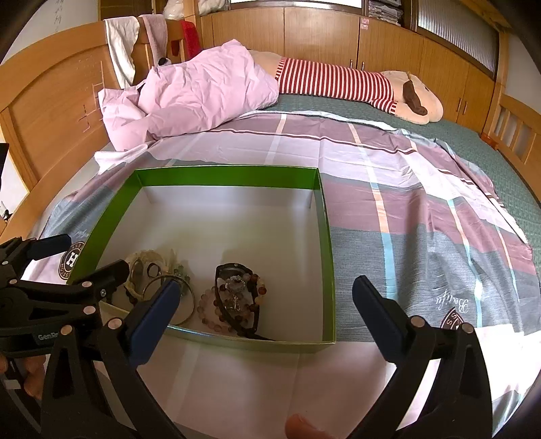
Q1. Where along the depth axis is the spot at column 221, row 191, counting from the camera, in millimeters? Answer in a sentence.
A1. From the lens, the spot at column 221, row 191 is about 292 mm away.

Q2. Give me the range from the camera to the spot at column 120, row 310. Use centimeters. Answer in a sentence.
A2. Along the camera's viewing axis, the spot at column 120, row 310 is 13.2 cm out.

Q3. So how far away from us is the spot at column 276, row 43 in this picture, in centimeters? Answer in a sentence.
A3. Seen from the camera, the spot at column 276, row 43 lies at a depth of 77.7 cm.

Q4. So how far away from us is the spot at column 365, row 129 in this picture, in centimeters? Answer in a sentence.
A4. Measured from the camera, the spot at column 365, row 129 is 51.6 cm away.

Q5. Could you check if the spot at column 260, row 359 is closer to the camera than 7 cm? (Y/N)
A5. N.

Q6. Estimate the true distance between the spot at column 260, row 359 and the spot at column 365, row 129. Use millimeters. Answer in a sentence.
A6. The spot at column 365, row 129 lies at a distance from the spot at column 260, row 359 of about 600 mm.

